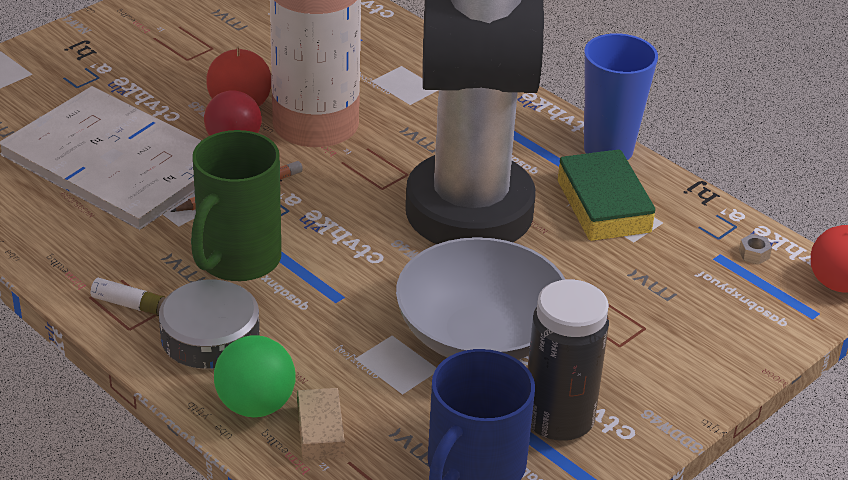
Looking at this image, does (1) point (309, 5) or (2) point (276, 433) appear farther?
(1) point (309, 5)

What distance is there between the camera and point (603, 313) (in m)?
1.306

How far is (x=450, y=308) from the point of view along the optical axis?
149.4 centimetres

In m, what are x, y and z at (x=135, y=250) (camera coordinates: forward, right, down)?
(1.547, -0.265, 0.010)

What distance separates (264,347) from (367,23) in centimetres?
60.9

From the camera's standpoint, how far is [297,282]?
1.520 meters

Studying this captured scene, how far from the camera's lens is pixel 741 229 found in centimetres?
160.5

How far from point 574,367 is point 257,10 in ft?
2.393

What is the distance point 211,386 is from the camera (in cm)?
141.3

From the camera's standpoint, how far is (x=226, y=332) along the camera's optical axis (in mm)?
1413

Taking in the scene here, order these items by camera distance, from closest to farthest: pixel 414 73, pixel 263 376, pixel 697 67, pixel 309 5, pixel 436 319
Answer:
pixel 263 376
pixel 436 319
pixel 309 5
pixel 414 73
pixel 697 67

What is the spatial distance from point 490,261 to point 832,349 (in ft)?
1.021

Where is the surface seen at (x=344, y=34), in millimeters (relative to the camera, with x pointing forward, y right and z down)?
(1611, -76, -197)

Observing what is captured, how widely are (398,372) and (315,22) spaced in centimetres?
36.4

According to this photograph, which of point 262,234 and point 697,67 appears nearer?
point 262,234

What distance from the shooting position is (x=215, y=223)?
1.481 metres

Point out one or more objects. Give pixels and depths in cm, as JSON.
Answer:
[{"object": "mug", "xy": [480, 396], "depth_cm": 136.5}, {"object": "jar", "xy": [567, 358], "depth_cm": 131.3}]

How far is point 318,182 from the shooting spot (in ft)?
5.371
